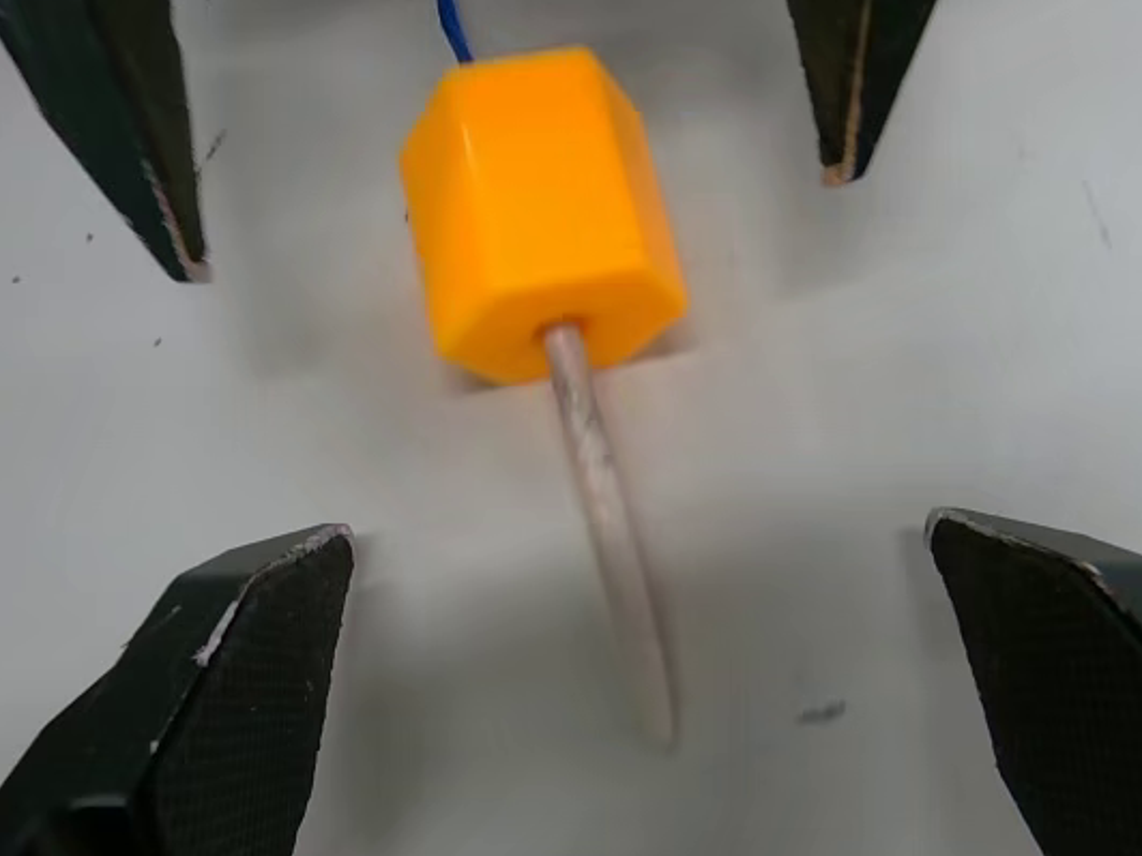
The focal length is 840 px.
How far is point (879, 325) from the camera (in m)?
0.115
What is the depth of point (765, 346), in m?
0.114
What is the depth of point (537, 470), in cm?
11.0
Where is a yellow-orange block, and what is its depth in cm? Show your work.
Position in the image: (526, 168)
Edges: (508, 59), (560, 320)
Span in pixels = √((560 − 508)² + (320 − 59)²) = 266 px
Physical span ≈ 3.0 cm
Distance = focal length × physical span ÷ span in pixels = 840 × 3.0 ÷ 266 = 9.5 cm
